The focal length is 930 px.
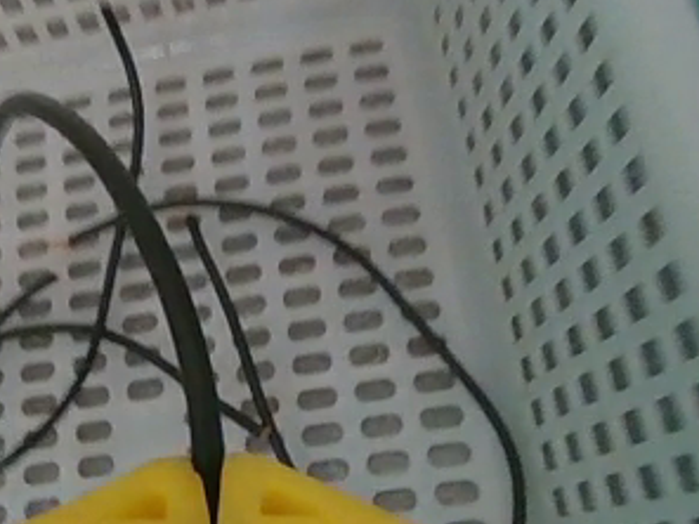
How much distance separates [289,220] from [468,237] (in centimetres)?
5.0

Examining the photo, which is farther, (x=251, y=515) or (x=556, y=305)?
(x=556, y=305)

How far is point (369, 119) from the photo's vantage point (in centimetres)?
27.8

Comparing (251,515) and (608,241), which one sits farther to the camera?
(608,241)

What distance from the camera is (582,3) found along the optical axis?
0.614ft

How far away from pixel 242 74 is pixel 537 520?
151 millimetres

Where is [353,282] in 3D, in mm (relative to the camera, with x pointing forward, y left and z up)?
(266, -1, -5)

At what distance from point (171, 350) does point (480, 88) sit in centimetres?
11.2

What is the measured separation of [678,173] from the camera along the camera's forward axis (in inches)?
6.58

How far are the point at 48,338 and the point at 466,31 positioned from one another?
147mm

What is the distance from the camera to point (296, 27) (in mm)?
287

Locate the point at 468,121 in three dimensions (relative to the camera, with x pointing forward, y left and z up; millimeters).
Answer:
(254, -32, 38)

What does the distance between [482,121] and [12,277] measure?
0.145m

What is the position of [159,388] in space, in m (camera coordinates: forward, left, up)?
(0.259, 0.053, -0.035)

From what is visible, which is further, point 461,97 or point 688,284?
point 461,97

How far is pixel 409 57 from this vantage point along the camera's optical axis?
0.282 m

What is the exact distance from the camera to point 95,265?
0.271 m

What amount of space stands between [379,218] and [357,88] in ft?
0.139

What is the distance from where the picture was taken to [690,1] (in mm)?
172

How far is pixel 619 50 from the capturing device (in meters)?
0.177

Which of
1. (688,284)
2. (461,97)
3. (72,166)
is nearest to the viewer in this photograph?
(688,284)

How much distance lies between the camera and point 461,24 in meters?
0.254

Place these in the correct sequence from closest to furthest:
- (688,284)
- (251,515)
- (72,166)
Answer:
(251,515) → (688,284) → (72,166)
